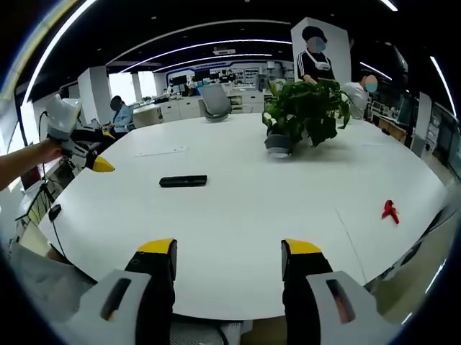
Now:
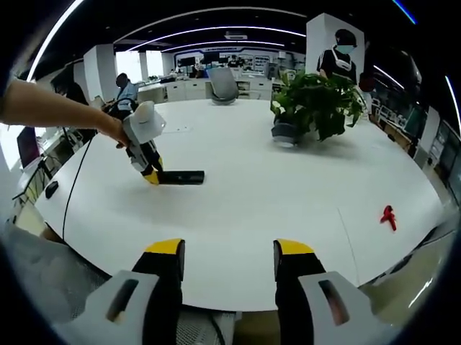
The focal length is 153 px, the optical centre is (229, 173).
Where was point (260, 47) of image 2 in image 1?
[249, 60]
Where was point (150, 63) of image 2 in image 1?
[143, 84]
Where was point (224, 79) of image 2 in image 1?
[216, 95]
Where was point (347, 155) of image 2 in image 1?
[342, 157]
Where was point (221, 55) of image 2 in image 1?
[211, 71]
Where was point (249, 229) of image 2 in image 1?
[250, 239]
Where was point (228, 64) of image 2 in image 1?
[219, 79]
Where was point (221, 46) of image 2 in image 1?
[211, 62]
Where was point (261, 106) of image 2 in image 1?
[253, 119]
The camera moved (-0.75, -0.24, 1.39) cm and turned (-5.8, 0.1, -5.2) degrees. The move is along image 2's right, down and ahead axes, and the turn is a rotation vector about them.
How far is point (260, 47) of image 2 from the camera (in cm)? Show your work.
Match in image 1: (249, 60)
Lens distortion: too large to triangulate
Estimated depth ≈ 408.8 cm
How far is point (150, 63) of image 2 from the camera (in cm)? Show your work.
Match in image 1: (143, 84)
Lens distortion: too large to triangulate
Estimated depth ≈ 402.5 cm
